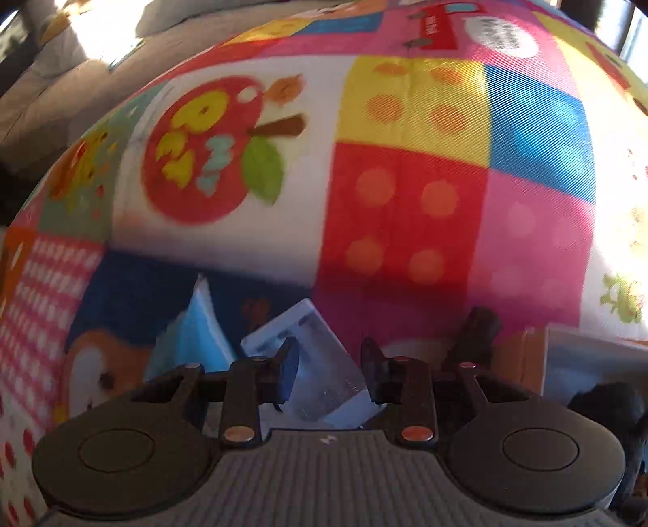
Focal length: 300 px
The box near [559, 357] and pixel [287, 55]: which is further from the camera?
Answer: The more distant is pixel [287, 55].
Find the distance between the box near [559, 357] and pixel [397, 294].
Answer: ~0.107 metres
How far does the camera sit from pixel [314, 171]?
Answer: Depth: 0.184 metres.
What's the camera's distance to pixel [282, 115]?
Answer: About 0.185 metres from the camera.
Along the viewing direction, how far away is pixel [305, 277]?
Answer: 0.197 metres.
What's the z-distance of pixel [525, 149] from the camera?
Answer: Estimated at 0.157 metres.
